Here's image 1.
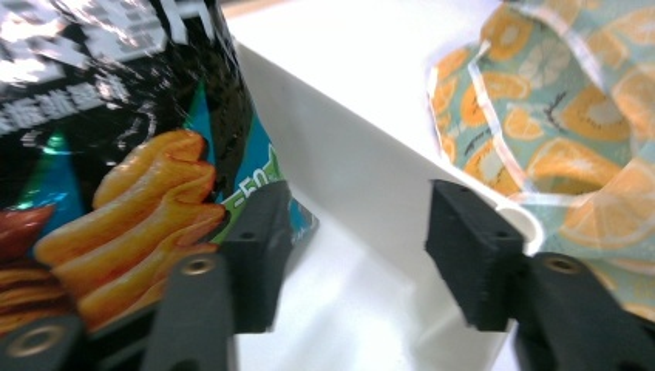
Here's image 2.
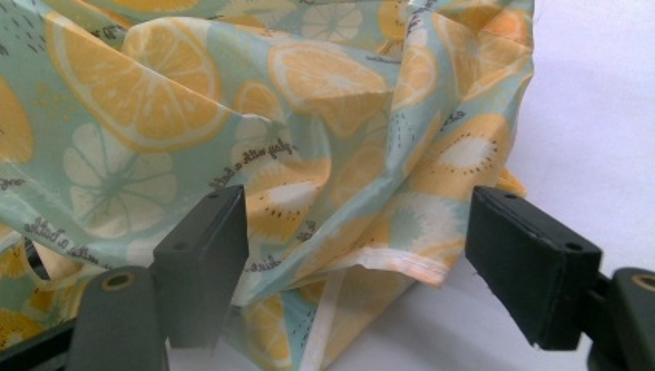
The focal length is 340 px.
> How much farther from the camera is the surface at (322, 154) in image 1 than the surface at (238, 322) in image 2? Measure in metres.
0.044m.
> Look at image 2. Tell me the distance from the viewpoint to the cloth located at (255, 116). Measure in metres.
Roughly 0.128m.
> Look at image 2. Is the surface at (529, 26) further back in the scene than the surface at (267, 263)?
Yes.
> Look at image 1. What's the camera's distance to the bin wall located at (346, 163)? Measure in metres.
Roughly 0.175m.
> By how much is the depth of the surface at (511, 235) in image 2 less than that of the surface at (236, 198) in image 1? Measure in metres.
0.078m.
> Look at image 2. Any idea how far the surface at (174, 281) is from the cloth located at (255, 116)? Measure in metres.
Roughly 0.077m.
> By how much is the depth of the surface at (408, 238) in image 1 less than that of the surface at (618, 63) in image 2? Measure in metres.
0.062m.
